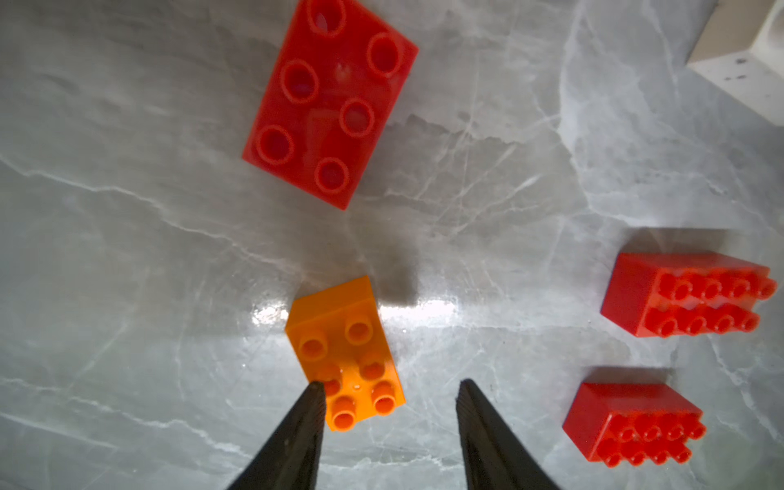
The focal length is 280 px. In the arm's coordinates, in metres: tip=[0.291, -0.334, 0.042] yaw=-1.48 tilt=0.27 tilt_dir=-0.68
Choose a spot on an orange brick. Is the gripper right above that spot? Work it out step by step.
Orange brick: at (343, 353)
Spot straight below the gripper: (386, 381)
Error right in the image ≈ -0.015 m
Error up in the image ≈ 0.011 m
Image right, in the arm's axes = (cos(yaw), sin(yaw)) = (cos(-1.48), sin(-1.48)) = (0.091, -0.996)
Image up, in the arm's axes = (-sin(yaw), cos(yaw)) = (0.996, 0.091)
Move = error right · image right + error up · image up = -0.015 · (0.091, -0.996) + 0.011 · (0.996, 0.091) = (0.010, 0.016) m
New position = tip + move = (0.291, -0.334) + (0.010, 0.016) = (0.301, -0.318) m
Distance to move = √(0.010² + 0.016²) = 0.019 m
Lined up (within 0.02 m)? 0.019 < 0.02, so yes
